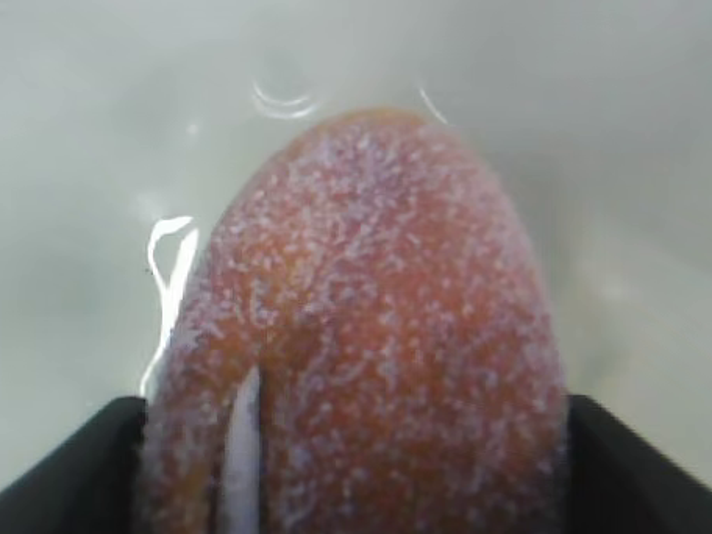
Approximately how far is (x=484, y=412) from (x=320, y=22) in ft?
0.369

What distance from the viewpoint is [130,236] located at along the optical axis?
0.630 feet

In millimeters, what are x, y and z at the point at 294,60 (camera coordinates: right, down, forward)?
(-15, -49, 182)

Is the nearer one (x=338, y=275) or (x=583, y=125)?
(x=338, y=275)

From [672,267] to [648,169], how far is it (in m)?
0.024

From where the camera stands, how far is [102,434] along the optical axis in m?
0.102

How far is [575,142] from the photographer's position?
18.2cm

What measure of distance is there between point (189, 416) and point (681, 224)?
4.88 inches

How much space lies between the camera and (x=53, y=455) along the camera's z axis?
97mm

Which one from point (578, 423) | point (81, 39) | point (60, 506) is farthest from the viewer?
point (81, 39)

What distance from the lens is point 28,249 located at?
7.04 inches

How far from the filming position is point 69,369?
0.186 meters

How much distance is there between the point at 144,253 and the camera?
19.3 cm

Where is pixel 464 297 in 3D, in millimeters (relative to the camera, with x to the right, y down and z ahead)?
(14, 4, 102)

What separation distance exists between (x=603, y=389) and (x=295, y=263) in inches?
4.43

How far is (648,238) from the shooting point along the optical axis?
17.9 centimetres

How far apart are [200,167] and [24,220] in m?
0.043

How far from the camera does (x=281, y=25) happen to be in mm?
179

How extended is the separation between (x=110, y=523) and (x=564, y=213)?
128 millimetres

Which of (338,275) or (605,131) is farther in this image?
(605,131)

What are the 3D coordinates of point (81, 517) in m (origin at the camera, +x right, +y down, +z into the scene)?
(-0.032, 0.029, 0.090)

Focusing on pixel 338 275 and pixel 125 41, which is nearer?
pixel 338 275

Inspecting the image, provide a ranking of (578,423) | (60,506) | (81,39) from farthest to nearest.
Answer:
(81,39)
(578,423)
(60,506)
